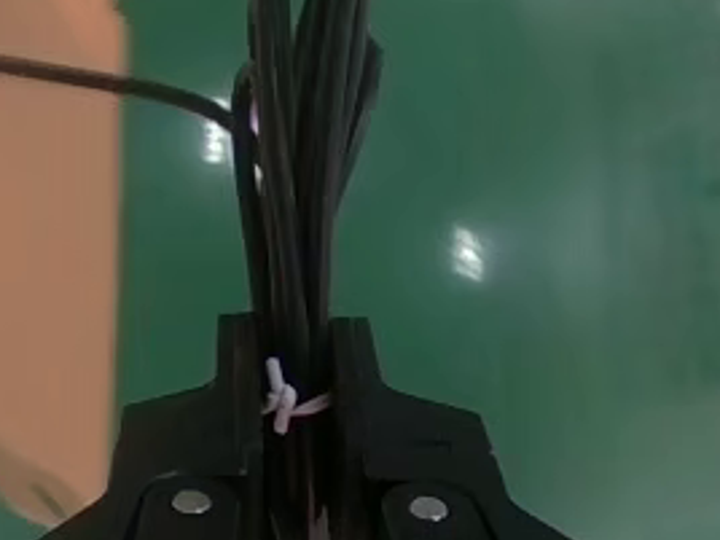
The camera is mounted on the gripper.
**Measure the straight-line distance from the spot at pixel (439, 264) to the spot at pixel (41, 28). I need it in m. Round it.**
1.49 meters.

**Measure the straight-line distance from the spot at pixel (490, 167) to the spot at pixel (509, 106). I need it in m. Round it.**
0.17 meters.

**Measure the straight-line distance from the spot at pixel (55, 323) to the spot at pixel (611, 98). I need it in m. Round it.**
2.21 meters.

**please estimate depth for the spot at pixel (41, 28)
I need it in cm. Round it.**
46 centimeters.

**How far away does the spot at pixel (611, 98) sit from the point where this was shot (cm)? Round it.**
251 centimeters.

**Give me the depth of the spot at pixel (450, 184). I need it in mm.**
2009 millimeters.

